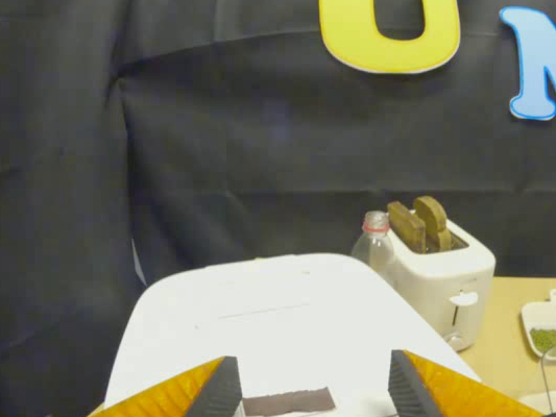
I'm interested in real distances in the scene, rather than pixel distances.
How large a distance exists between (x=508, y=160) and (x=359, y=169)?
352 millimetres

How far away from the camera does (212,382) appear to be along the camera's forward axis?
0.399ft

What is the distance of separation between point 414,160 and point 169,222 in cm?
68.7

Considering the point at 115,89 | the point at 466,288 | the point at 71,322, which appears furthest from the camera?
the point at 115,89

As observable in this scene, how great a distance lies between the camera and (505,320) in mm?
454

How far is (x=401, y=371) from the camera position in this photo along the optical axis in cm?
12.4

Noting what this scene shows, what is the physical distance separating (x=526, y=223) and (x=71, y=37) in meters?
1.276

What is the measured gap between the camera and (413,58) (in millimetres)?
611

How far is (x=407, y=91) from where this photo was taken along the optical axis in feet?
2.098

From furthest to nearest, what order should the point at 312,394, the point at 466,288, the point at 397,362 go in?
the point at 466,288 → the point at 312,394 → the point at 397,362

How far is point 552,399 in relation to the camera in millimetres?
246

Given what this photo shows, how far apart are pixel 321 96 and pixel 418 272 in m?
0.500

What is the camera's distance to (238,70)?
0.735 m

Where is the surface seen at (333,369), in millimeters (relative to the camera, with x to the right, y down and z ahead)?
(35, 124, 198)

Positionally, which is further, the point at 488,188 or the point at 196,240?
the point at 196,240

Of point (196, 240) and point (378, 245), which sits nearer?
point (378, 245)

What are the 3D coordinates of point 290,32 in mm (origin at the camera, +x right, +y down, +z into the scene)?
(18, -464, 672)

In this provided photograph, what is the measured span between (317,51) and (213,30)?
0.283 m

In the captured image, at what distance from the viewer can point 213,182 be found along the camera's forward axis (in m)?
0.847

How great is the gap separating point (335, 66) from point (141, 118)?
0.547 meters

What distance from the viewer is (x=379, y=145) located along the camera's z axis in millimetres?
697

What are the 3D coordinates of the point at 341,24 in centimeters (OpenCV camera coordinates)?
(13.1, -47.6, 63.6)

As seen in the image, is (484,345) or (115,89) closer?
(484,345)
